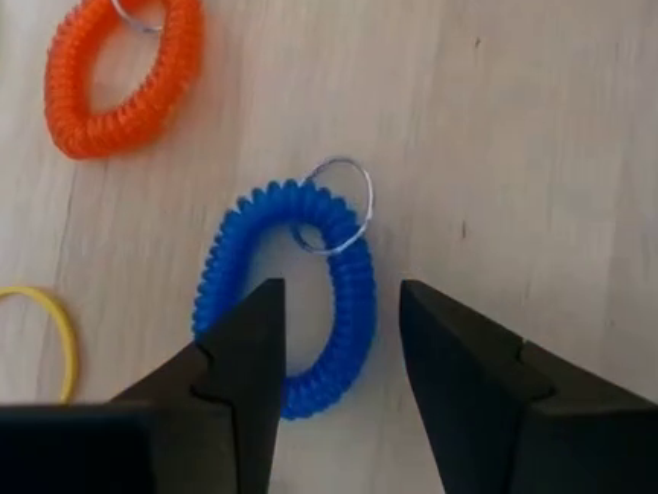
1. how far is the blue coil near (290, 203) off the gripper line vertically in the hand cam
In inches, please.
Up by 0.6 inches.
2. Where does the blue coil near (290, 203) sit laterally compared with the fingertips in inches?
Left by 0.5 inches.
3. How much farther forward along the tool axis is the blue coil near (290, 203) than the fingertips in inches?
0.8 inches.
